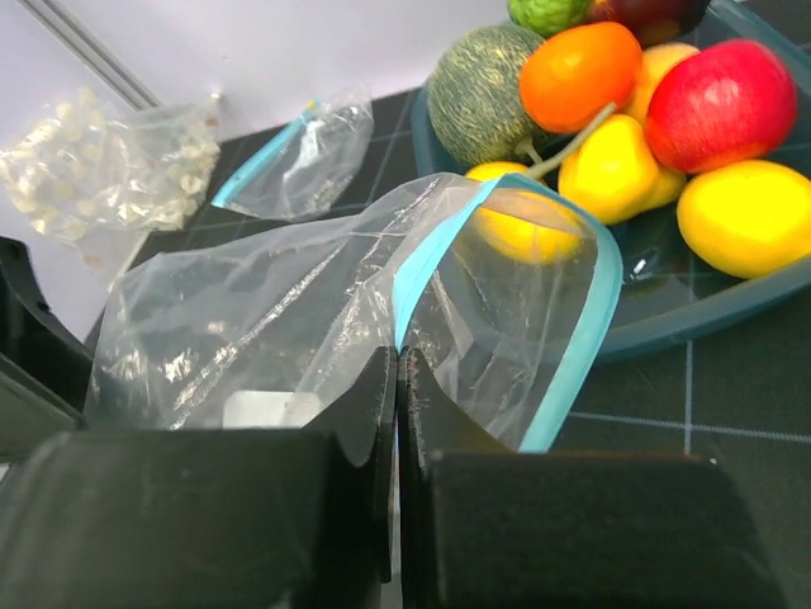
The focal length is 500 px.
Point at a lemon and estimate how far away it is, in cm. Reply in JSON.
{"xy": [744, 212], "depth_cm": 28.0}
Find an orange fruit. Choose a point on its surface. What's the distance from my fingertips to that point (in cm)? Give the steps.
Where the fingertips would meet: pixel (398, 363), depth ≈ 14.9 cm
Orange fruit: pixel (587, 69), depth ≈ 31.9 cm
Forward = object depth - fingertip depth = 31.9 - 14.9 = 17.0 cm
Right of the fingertips ≈ 11.9 cm
Down from the fingertips ≈ -17.0 cm
Distance = √(forward² + right² + down²) = √(17.0² + 11.9² + (-17.0)²) = 26.8 cm
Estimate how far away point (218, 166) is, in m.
0.78
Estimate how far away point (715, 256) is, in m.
0.30
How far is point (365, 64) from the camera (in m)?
0.65
